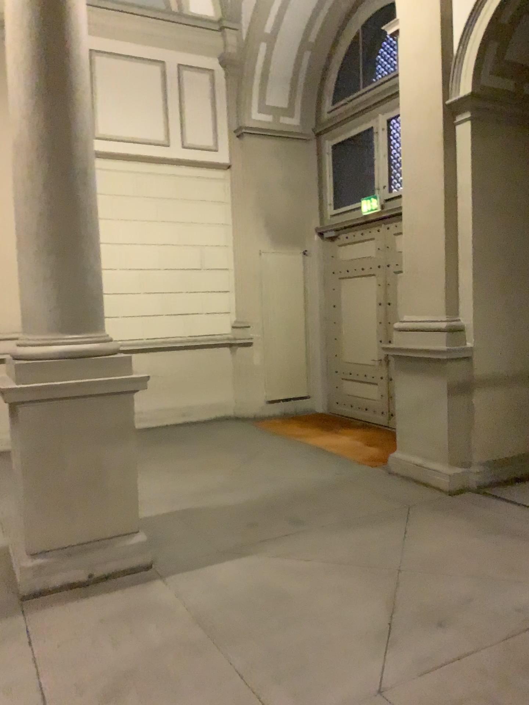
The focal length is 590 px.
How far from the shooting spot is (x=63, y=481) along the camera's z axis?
12.2 ft

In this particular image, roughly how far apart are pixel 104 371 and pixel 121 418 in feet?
1.09

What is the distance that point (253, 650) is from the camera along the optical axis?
2957 millimetres

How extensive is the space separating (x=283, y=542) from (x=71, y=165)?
117 inches

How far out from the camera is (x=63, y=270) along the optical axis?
3.78 m

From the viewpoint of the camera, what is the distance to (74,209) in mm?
3795

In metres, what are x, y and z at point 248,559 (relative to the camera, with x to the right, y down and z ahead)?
(-0.10, 1.45, 3.98)

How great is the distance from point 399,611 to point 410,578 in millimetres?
409

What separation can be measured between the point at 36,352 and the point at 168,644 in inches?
73.5

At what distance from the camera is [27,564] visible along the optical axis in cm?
364

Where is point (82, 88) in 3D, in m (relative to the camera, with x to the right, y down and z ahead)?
(-1.20, -1.70, 3.89)

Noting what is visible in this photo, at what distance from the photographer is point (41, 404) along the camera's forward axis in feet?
11.9

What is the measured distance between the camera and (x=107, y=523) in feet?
12.7

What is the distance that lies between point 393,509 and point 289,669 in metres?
2.26

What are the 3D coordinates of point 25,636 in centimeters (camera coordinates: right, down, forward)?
(-128, 157, 316)

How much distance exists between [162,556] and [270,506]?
1177 millimetres

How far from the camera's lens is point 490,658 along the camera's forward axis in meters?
2.82

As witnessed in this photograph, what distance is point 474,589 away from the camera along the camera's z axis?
3.48 m
